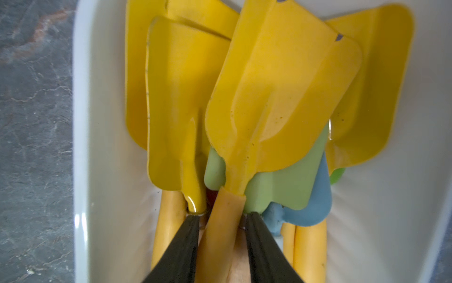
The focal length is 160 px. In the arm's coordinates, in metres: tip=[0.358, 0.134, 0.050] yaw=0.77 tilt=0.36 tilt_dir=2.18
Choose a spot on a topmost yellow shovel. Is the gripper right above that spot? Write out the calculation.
Topmost yellow shovel: pixel (273, 102)
Where the gripper would land: (223, 227)
Offset right in the picture ≈ 0.026 m
Offset up in the picture ≈ 0.068 m
Picture right, in the arm's axes = (cos(yaw), sin(yaw)) = (cos(0.77), sin(0.77)) = (0.718, 0.696)
Picture up, in the arm's axes = (-sin(yaw), cos(yaw)) = (-0.696, 0.718)
Move = offset right × picture right + offset up × picture up = 0.026 × (0.718, 0.696) + 0.068 × (-0.696, 0.718) = (-0.029, 0.067) m
Goal = tip + move = (0.358, 0.134) + (-0.029, 0.067) = (0.329, 0.201) m
Length of the move = √((-0.029)² + 0.067²) = 0.073 m
Lined up (within 0.02 m)? 0.073 ≥ 0.02, so no
